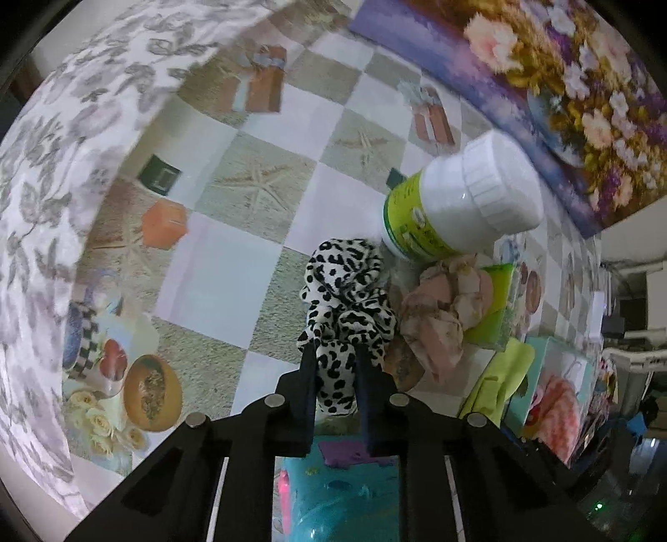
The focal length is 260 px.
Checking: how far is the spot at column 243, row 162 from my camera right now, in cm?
The spot at column 243, row 162 sits about 14.8 centimeters away.

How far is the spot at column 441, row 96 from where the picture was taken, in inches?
8.7 inches, roughly.

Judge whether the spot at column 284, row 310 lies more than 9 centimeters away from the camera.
yes

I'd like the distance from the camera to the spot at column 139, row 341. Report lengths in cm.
11.7 centimeters, roughly.

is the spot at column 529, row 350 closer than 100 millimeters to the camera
no

